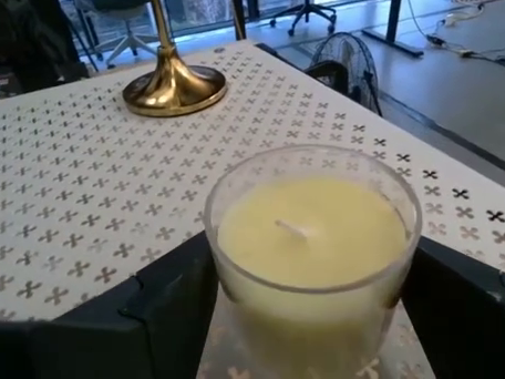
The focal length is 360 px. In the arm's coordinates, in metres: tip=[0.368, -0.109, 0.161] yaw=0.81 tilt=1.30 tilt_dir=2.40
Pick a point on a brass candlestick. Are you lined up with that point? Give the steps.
Brass candlestick: pixel (174, 91)
Going straight down, the gripper lands at: (313, 277)
Gap right in the picture ≈ -0.073 m
Gap up in the picture ≈ 0.129 m
Picture right, in the arm's axes = (cos(yaw), sin(yaw)) = (cos(0.81), sin(0.81)) = (0.689, 0.724)
Picture up, in the arm's axes = (-sin(yaw), cos(yaw)) = (-0.724, 0.689)
Move = gap right · picture right + gap up · picture up = -0.073 · (0.689, 0.724) + 0.129 · (-0.724, 0.689) = (-0.144, 0.036) m
Target = tip + move = (0.368, -0.109) + (-0.144, 0.036) = (0.224, -0.073) m
Distance to move = √((-0.144)² + 0.036²) = 0.148 m
Lined up (within 0.02 m)? 0.148 ≥ 0.02, so no
